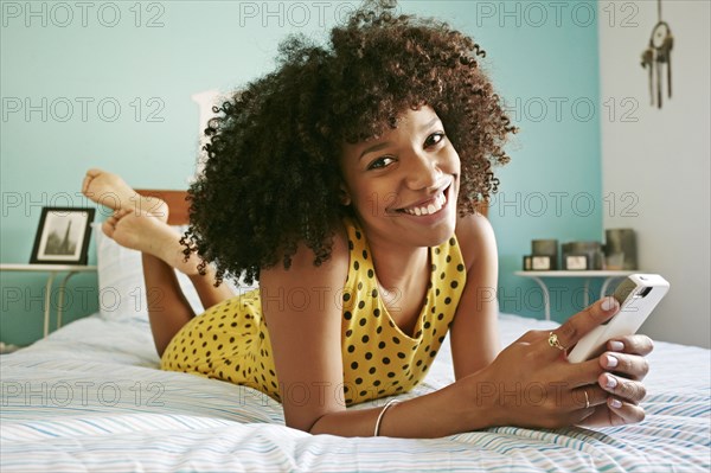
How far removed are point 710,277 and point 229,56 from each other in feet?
7.61

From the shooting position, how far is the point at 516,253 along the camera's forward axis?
3.66m

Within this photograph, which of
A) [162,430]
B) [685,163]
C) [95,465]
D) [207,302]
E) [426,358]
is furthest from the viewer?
[685,163]

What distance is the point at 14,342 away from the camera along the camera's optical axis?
10.4 feet

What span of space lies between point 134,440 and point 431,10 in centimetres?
335

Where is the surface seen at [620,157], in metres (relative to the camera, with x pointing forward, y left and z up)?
(3.50, -1.27, 0.38)

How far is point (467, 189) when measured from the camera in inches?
51.9

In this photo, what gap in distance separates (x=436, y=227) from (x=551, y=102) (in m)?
2.85

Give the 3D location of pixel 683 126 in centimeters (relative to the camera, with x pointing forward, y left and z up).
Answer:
(296, -133, 45)

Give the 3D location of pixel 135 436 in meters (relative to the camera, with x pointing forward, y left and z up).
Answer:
(0.67, 0.20, -0.18)

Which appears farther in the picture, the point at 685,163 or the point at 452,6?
the point at 452,6

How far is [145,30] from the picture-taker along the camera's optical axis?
11.1ft

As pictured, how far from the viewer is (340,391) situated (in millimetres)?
1003

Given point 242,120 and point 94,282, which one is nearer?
point 242,120

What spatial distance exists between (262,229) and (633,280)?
0.54 meters

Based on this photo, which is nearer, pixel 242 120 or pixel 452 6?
pixel 242 120

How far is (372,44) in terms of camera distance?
109cm

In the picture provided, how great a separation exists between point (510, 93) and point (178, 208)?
5.71 ft

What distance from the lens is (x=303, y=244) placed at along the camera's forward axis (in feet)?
3.44

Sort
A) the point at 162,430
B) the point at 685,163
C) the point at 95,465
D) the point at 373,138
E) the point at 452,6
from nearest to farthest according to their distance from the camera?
the point at 95,465 < the point at 162,430 < the point at 373,138 < the point at 685,163 < the point at 452,6

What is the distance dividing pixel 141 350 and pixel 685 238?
2.19 metres

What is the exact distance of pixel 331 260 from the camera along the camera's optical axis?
1046mm

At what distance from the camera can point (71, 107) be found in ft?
10.8
